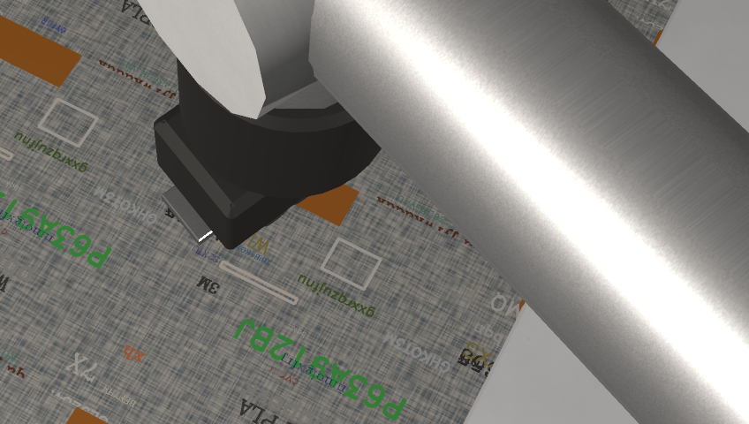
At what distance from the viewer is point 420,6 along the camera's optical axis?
1.104 feet

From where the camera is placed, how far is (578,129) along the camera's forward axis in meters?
0.319

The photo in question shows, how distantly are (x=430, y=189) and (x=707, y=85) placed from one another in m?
0.654

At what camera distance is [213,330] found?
5.029 ft

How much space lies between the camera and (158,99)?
1.636 m

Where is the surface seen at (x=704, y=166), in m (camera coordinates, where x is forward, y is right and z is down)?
(0.313, 0.067, -0.009)

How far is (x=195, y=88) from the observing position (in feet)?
1.482

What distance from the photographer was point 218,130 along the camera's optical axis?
0.464 m

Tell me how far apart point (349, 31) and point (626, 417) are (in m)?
0.569

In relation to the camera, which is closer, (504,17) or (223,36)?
(504,17)

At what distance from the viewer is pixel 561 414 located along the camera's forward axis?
2.856ft

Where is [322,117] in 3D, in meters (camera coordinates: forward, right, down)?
(0.443, -0.015, -0.027)

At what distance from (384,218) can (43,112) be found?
0.378 meters

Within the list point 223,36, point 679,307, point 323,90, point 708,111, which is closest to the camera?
point 679,307

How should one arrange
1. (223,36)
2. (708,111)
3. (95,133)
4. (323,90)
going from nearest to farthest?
1. (708,111)
2. (223,36)
3. (323,90)
4. (95,133)

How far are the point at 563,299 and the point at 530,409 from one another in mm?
557

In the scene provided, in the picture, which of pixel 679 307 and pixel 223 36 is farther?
pixel 223 36

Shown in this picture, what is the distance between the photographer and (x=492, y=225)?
1.089 ft

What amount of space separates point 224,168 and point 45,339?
107.3 cm

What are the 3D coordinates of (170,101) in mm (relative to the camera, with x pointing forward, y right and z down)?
(1636, -218, -118)

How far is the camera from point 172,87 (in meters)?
1.643
